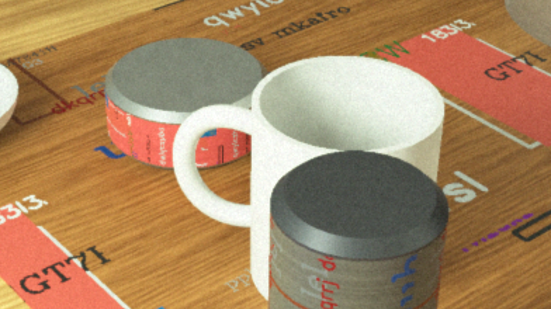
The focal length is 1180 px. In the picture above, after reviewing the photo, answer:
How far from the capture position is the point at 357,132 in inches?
21.06

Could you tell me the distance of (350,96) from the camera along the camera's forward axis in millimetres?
525

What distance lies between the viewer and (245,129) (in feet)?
1.636

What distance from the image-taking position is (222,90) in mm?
593

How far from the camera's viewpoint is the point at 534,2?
709 mm

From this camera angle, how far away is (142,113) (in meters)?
0.579

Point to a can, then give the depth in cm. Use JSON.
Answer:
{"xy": [174, 91], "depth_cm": 59.1}
